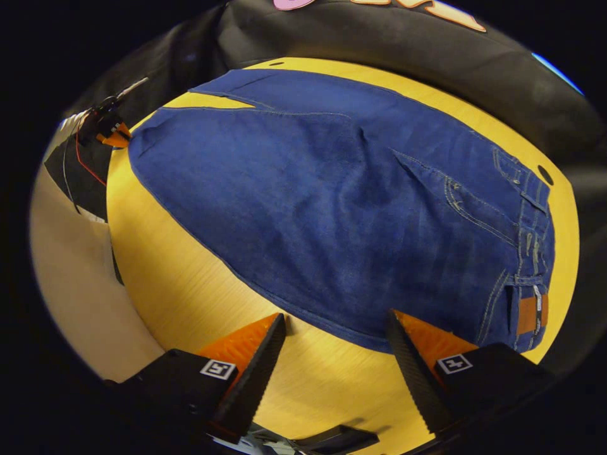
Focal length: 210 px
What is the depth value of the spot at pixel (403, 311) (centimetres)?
13.8 cm
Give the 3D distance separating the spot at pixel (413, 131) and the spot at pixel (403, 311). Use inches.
9.7 in
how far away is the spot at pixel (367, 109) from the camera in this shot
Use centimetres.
24.2 cm
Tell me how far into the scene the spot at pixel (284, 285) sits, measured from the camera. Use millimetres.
166 mm
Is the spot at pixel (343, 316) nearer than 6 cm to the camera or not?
no
